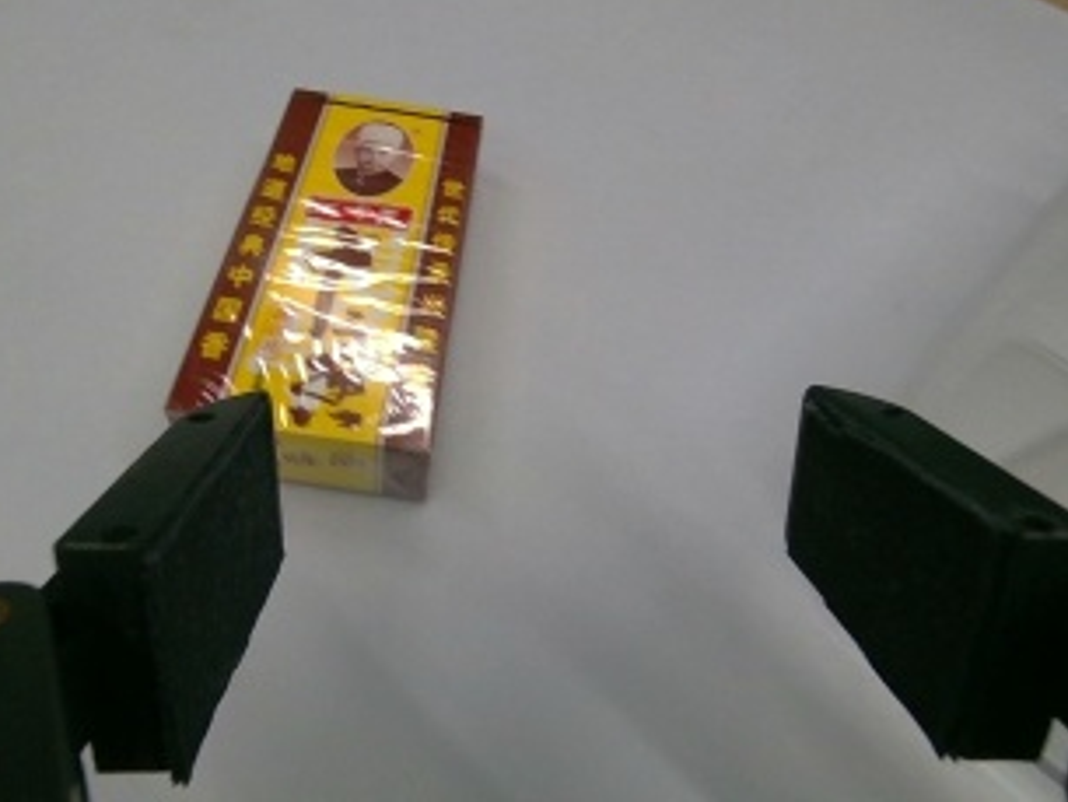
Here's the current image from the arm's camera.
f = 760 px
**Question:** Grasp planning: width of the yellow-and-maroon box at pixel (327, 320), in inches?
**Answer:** 2.2 inches

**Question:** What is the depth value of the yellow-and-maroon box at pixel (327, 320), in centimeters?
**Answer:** 18.2 centimeters

